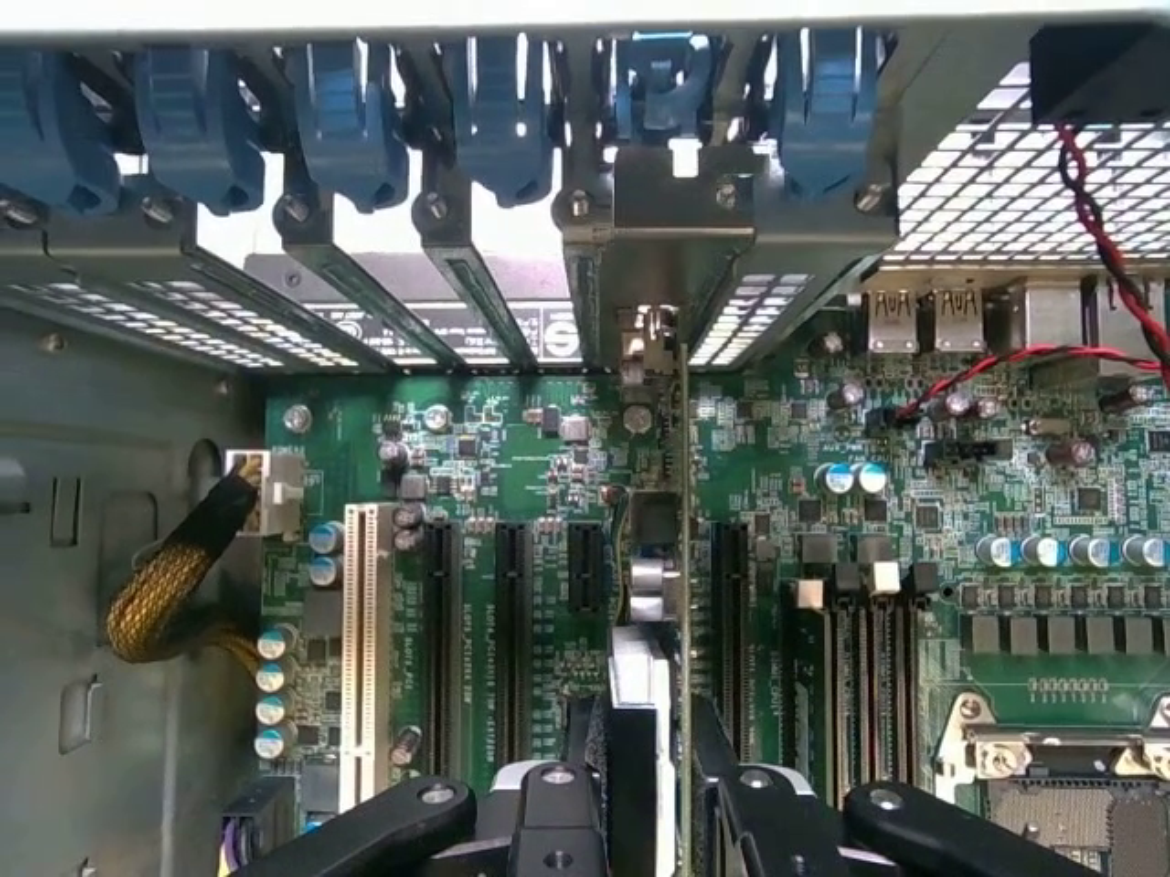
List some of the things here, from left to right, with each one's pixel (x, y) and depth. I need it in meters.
blue plastic latch: [55, 148], 0.091 m
blue plastic latch: [198, 128], 0.090 m
blue plastic latch: [350, 132], 0.089 m
blue plastic latch: [503, 143], 0.090 m
blue plastic latch: [662, 88], 0.092 m
blue plastic latch: [821, 117], 0.087 m
green computer motherboard: [957, 609], 0.204 m
red and black wire: [1072, 165], 0.095 m

